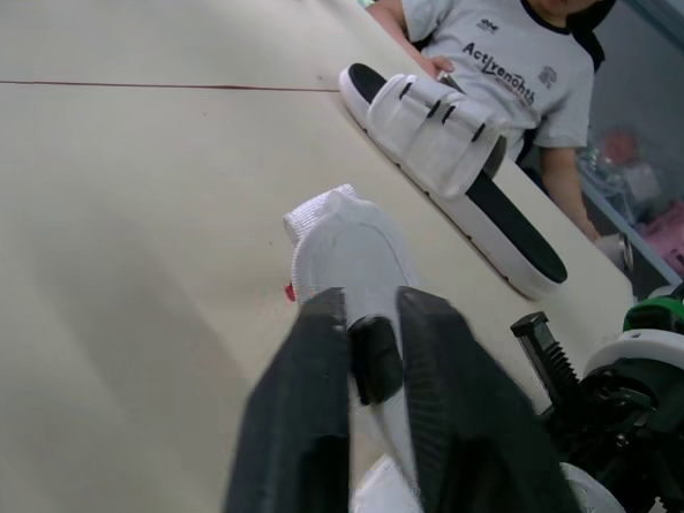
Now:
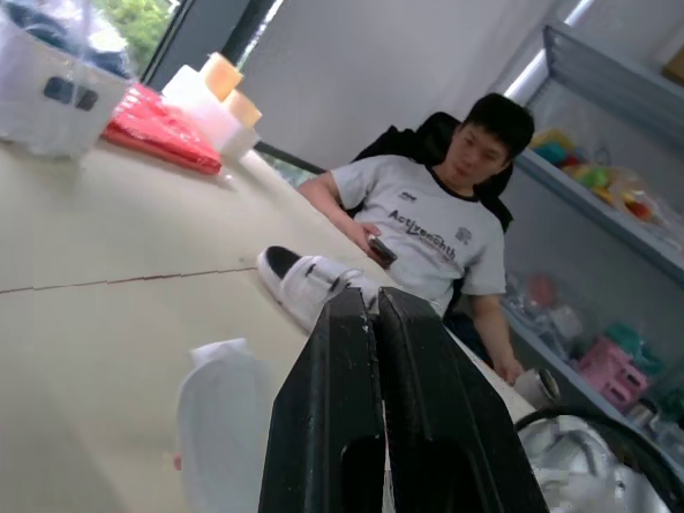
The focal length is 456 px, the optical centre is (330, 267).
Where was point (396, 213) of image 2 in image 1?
[471, 47]
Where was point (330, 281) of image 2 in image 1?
[429, 105]
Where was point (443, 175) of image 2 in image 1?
out of view
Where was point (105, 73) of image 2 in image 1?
out of view
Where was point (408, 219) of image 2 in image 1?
[486, 55]
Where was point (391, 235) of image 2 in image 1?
[463, 74]
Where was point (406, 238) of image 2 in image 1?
[480, 78]
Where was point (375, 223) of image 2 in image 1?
[447, 58]
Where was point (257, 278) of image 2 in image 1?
[339, 101]
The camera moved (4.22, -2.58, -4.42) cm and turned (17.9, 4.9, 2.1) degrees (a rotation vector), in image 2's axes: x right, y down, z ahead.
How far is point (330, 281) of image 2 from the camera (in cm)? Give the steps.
In image 1: (429, 105)
Lens distortion: small
With the camera's turn undone = (429, 105) rotated by (-17.9, -4.9, -2.1) degrees = (381, 252)
Disparity in x = 381 - 330 = 51 px
Pixels from centre = 381 - 330 = 51 px
Depth = (focal length · move right - pixels from centre · move ahead) / disparity = (456 · 4.22 - 51 · (-4.42)) / 51 = (1924.32 - (-225.42)) / 51 = 2149.74 / 51 = 42.2 cm
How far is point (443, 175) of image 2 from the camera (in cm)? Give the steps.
In image 1: out of view, so can't triangulate
Estimated depth ≈ 125.6 cm
